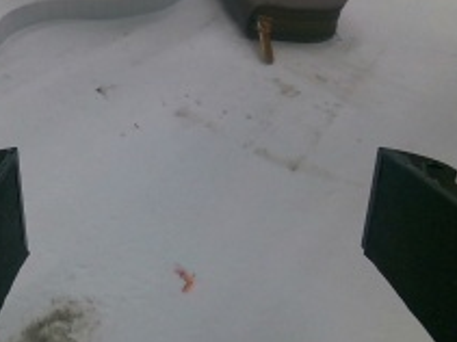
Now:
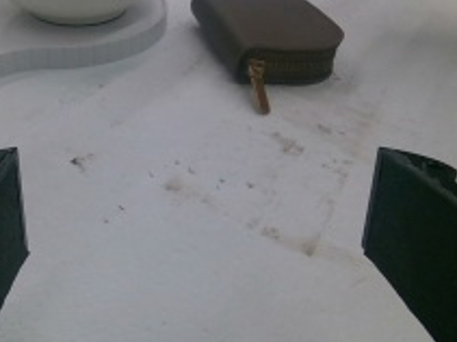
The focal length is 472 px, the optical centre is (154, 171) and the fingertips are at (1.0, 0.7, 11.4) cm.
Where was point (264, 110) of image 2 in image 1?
[268, 61]
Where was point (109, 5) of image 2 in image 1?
out of view
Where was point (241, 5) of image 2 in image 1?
out of view
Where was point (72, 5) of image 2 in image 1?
out of view
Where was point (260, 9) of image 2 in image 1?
out of view
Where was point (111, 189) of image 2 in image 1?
[129, 112]
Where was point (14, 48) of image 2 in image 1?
out of view
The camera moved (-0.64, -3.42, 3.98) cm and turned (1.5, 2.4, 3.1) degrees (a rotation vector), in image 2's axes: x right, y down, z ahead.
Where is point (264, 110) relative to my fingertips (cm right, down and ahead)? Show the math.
Match in image 1: (268, 61)
Lens distortion: small
With the camera's turn undone = (268, 61) rotated by (-1.5, -2.4, -3.1) degrees = (241, 69)
Parallax in y = 69 − 110 = -41 px
Pixels from centre = 69 − 171 = -102 px
Depth = (focal length × move down − pixels from centre × move ahead) / parallax = (472 × (-3.42) − (-102) × 3.98) / (-41) = (-1614.24 − (-405.96)) / (-41) = -1208.28 / (-41) = 29.5 cm
Right of the camera = (x − centre x) × depth / focal length = (264 − 154) × 29.5 / 472 = 6.9 cm
Down from the camera = (y − centre y) × depth / focal length = (110 − 171) × 29.5 / 472 = -3.8 cm
Offset = (right, down, depth) − fingertips = (6.9, -3.8, 29.5) − (1.0, 0.7, 11.4) = (5.9, -4.5, 18.1) cm
Would the fingertips close on that exact spot? no
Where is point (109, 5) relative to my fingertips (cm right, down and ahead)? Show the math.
Match in image 1: out of view, so can't triangulate
Depth ≈ 31.6 cm
Right of the camera = (x − centre x) × depth / focal length = (109 − 154) × 31.6 / 472 = -3.0 cm
Down from the camera = (y − centre y) × depth / focal length = (5 − 171) × 31.6 / 472 = -11.1 cm
Offset = (right, down, depth) − fingertips = (-3.0, -11.1, 31.6) − (1.0, 0.7, 11.4) = (-4.0, -11.8, 20.2) cm
Would the fingertips close on that exact spot? no
